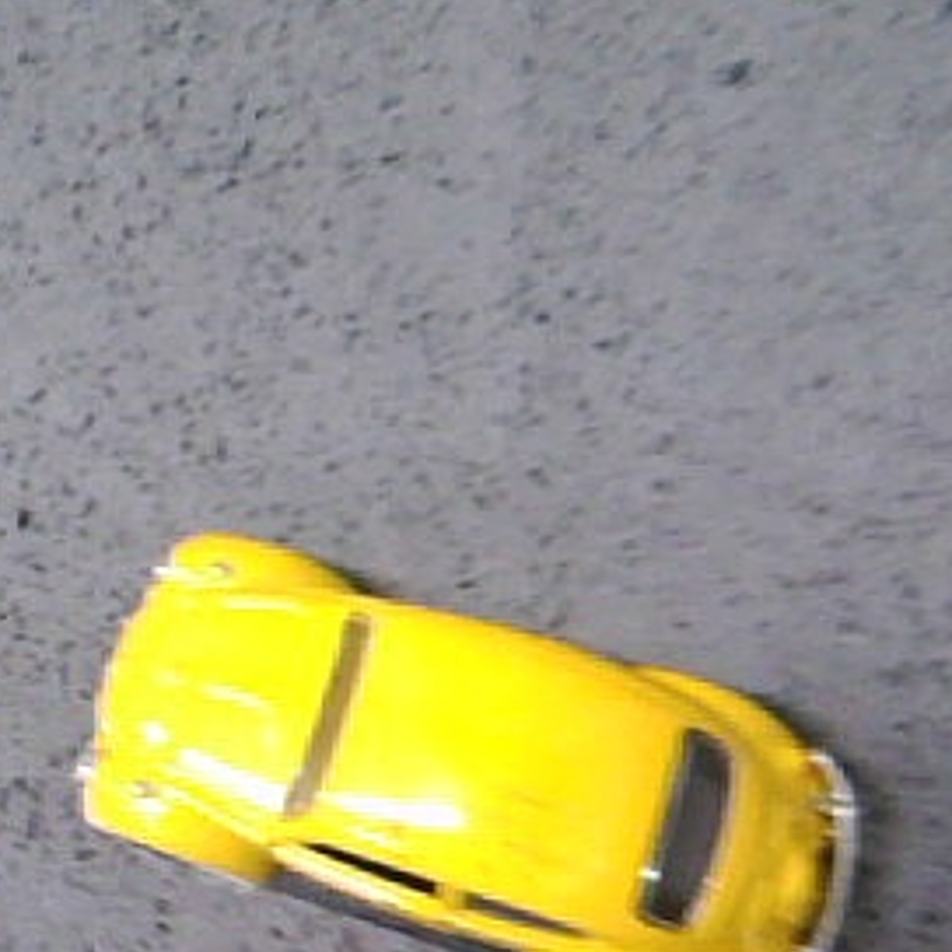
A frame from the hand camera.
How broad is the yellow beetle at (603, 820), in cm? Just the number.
4.2
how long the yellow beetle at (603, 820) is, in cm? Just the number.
10.9
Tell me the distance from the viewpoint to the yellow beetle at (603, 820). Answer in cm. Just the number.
22.3
